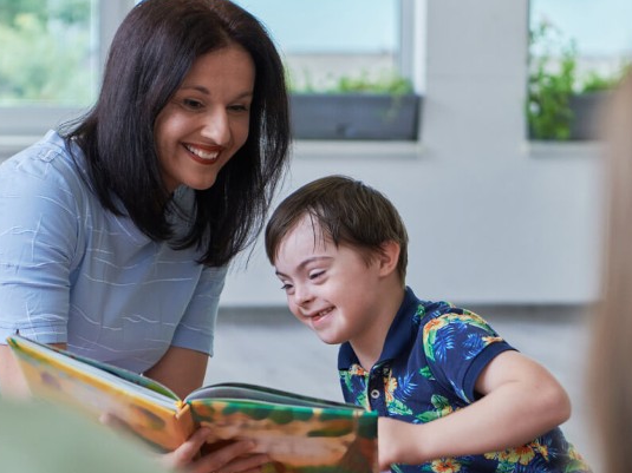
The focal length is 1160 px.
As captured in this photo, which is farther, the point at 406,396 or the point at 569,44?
the point at 569,44

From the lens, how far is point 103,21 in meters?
5.21

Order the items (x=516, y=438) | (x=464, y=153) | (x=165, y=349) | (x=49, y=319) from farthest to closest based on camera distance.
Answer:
(x=464, y=153), (x=165, y=349), (x=49, y=319), (x=516, y=438)

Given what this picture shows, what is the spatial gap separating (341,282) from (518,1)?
11.6 ft

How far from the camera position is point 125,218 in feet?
6.56

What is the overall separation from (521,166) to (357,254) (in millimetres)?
3408

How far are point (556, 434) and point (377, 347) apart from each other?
0.32m

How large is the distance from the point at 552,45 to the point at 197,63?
12.0 ft

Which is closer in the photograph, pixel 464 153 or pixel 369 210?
pixel 369 210

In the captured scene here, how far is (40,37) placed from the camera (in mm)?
5230

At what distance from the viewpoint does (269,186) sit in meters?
2.24

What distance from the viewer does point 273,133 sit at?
210cm

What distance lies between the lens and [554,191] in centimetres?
520

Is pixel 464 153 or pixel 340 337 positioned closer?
pixel 340 337

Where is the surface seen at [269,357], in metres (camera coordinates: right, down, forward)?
(-0.17, 0.46, 4.35)

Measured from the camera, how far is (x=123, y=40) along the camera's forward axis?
196 cm

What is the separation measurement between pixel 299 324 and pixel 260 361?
2.89 ft

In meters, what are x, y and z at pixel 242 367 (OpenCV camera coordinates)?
(-0.26, 0.47, 4.15)

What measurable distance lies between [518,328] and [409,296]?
3.16m

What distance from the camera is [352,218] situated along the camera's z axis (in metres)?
1.89

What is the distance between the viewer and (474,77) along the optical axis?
16.8ft

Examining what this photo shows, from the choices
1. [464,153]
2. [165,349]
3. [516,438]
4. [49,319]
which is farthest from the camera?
[464,153]

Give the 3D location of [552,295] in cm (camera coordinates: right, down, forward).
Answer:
(109, 27, 530)
